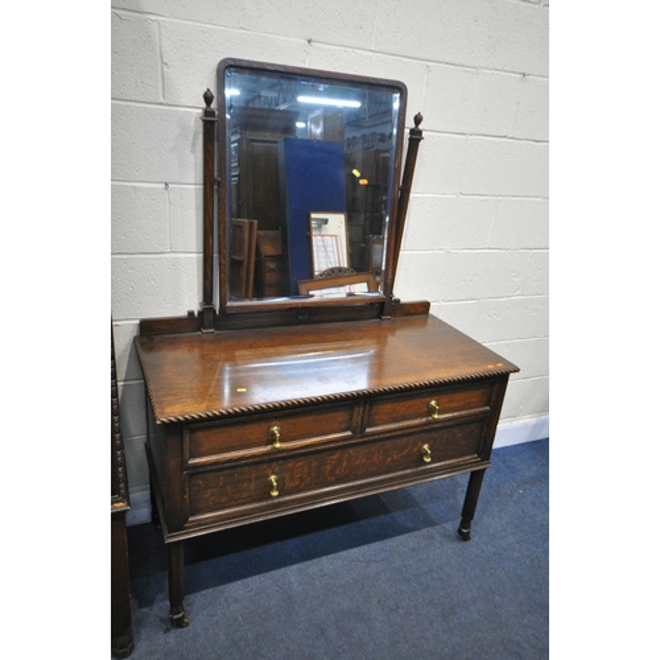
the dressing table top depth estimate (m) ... 1.84
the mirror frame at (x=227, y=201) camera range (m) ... 1.89
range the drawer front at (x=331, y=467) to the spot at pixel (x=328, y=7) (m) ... 1.28
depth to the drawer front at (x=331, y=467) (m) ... 1.85
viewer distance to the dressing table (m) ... 1.99
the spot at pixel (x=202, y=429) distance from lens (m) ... 1.64
